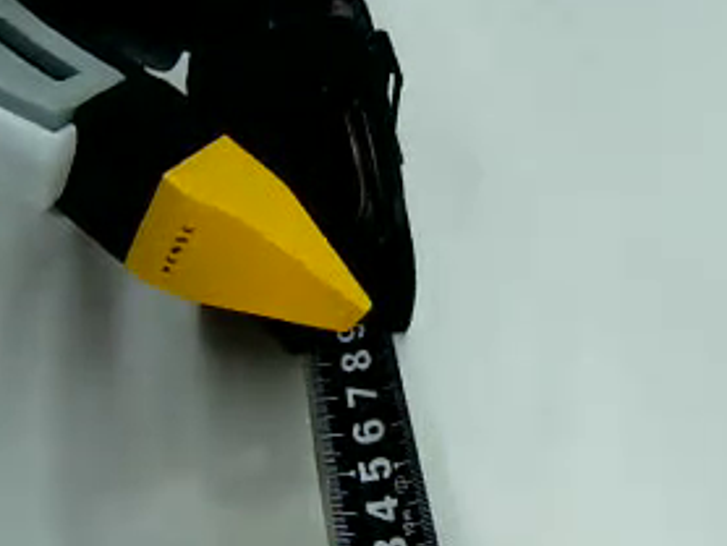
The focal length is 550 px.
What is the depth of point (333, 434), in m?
0.122
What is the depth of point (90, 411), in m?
0.157
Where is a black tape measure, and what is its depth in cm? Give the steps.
Pixel: (385, 542)
Edge pixels: (329, 515), (427, 499)
Span in the image = sqrt((427 - 329)^2 + (515 - 499)^2) = 99 px
Real span: about 2.1 cm
Depth = focal length * real span / span in the image = 550 * 2.1 / 99 = 11.7 cm
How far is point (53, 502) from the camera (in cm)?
14.6
